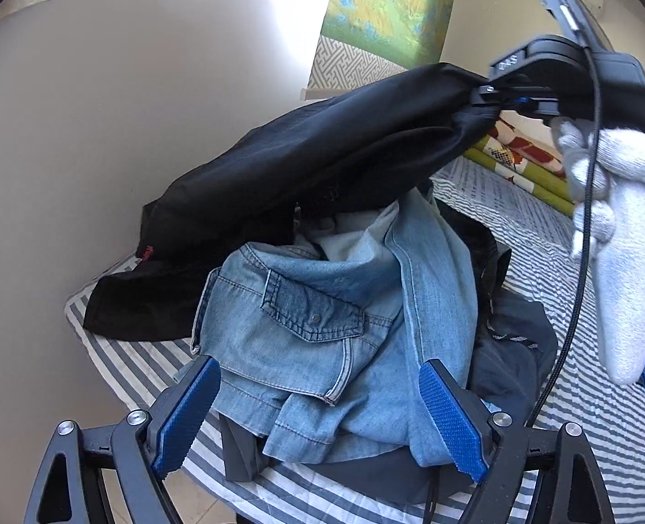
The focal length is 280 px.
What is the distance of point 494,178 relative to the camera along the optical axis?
1.123 meters

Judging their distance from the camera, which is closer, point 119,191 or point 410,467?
point 410,467

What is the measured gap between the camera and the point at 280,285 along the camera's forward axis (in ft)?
0.825

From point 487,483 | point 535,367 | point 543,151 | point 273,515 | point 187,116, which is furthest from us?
point 543,151

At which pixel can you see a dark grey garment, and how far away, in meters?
(515, 361), 0.273 meters

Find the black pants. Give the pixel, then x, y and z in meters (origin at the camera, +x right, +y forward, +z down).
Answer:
(318,150), at (-0.003, 0.209, -0.087)

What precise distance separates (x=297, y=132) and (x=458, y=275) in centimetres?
20.7

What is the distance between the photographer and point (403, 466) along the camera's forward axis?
205 millimetres

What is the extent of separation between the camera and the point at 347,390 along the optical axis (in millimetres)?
238

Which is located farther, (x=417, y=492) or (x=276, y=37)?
(x=276, y=37)

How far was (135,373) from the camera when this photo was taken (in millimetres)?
238

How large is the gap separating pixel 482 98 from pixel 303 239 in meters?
0.212

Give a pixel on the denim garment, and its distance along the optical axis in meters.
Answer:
(318, 325), 0.265 meters

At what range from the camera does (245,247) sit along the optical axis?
0.256 m

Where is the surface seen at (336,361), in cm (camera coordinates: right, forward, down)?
(1.3, 24.6, 9.0)

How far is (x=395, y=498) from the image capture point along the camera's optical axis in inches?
7.14

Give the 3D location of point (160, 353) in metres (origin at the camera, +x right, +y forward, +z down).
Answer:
(-0.181, 0.264, 0.100)

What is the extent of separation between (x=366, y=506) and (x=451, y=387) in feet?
0.653

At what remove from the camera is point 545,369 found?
9.99 inches

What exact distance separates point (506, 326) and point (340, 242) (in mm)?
289
